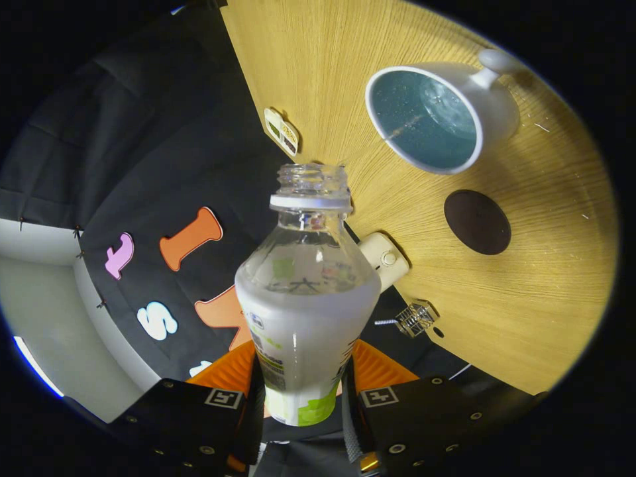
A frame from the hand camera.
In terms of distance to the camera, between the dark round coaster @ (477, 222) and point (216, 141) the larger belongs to point (216, 141).
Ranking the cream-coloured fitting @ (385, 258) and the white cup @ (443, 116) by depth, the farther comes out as the cream-coloured fitting.
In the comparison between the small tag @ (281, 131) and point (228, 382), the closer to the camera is point (228, 382).
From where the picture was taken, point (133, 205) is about 78cm away.
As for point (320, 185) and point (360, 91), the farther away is point (360, 91).
